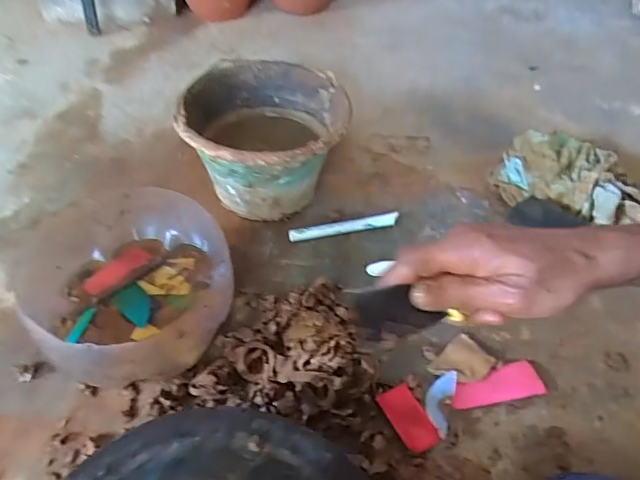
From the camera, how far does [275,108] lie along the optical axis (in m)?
0.81

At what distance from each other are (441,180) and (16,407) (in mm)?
697

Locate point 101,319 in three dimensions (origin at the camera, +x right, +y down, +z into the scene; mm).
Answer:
(-280, 101, 587)

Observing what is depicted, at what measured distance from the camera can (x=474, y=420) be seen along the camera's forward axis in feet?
1.81

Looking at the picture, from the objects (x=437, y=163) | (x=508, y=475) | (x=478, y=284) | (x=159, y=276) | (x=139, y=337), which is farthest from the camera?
(x=437, y=163)

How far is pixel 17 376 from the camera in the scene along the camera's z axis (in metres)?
0.55

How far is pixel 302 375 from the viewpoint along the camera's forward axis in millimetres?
517

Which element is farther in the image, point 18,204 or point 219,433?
point 18,204

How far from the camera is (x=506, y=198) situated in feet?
2.57

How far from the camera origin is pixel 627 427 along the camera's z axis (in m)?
0.56

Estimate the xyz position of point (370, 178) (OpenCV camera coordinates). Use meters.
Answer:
(0.083, -0.102, 0.800)

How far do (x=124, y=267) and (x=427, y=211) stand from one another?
465 millimetres

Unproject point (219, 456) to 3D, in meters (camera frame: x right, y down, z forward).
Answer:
(-0.091, 0.195, 0.423)

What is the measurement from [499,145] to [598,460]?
1.791 feet

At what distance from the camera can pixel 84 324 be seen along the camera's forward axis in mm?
572

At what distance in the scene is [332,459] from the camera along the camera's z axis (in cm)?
42.5

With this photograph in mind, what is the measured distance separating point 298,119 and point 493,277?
54.6 cm

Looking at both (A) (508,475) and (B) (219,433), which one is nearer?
(B) (219,433)

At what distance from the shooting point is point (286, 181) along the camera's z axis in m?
0.67

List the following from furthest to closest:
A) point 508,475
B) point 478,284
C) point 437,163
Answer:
point 437,163 > point 508,475 > point 478,284

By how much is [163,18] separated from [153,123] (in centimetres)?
58.7

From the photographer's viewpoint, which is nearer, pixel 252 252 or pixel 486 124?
pixel 252 252

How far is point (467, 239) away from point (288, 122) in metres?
0.53
